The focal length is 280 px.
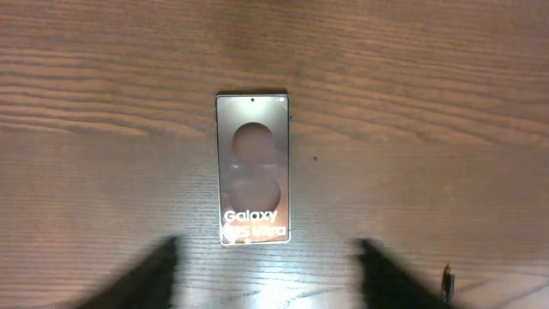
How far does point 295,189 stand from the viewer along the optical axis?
31.9 cm

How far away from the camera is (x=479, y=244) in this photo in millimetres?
358

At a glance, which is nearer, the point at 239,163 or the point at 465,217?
the point at 239,163

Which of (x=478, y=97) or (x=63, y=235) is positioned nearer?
(x=63, y=235)

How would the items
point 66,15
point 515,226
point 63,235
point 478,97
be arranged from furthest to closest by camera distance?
point 515,226
point 478,97
point 63,235
point 66,15

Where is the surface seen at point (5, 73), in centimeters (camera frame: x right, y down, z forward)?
(-26.5, -8.0, 27.0)

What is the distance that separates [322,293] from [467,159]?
0.798 feet

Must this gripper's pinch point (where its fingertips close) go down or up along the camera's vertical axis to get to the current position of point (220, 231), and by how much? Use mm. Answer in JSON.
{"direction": "down", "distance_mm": 51}

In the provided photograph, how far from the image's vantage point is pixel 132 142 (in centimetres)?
29.2

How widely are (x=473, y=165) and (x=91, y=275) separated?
0.47m

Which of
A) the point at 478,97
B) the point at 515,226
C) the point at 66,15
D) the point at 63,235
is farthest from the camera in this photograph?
the point at 515,226

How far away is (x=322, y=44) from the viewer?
0.30 meters

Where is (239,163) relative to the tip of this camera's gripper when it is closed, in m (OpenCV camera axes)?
(-0.039, -0.024, 0.205)

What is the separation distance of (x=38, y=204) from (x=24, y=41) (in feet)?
0.54

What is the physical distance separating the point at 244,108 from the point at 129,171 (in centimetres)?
14.0

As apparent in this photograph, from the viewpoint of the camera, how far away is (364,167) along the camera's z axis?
0.33 metres

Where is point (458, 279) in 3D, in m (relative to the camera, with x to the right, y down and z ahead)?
(0.238, 0.163, 0.361)

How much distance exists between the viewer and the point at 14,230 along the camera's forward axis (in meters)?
0.29

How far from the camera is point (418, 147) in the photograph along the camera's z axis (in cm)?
33.1

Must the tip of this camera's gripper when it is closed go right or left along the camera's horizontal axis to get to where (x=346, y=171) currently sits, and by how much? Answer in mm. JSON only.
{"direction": "right", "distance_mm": 82}

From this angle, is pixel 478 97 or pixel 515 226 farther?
pixel 515 226

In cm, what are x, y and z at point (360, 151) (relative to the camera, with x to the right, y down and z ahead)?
(9.7, -0.4, 32.3)

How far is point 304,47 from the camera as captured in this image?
300 mm

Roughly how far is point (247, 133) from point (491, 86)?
29.7 centimetres

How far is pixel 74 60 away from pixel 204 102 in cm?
13.3

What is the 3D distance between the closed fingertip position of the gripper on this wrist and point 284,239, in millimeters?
228

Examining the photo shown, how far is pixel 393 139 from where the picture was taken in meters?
0.33
